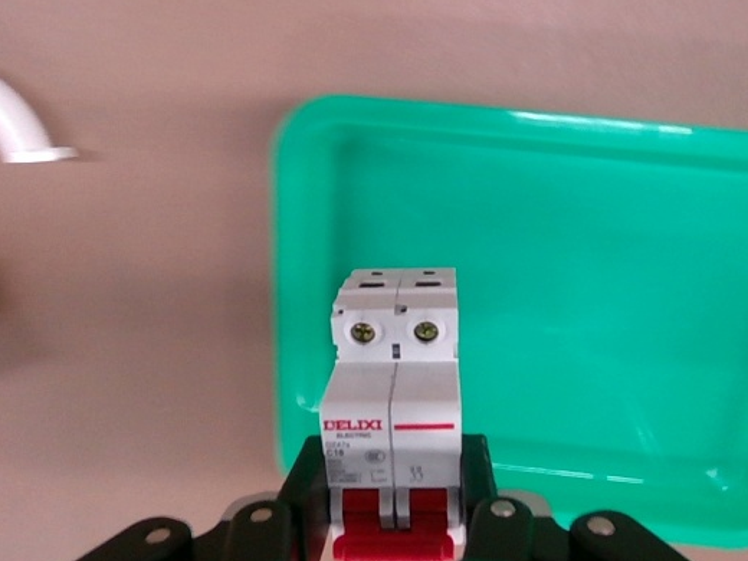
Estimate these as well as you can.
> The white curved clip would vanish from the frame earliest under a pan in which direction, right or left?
right
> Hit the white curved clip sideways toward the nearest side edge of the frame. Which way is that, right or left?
left
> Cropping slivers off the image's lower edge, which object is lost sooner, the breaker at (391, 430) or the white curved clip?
the breaker
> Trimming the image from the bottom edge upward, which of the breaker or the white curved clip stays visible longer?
the white curved clip
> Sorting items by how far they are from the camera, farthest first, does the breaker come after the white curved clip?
yes
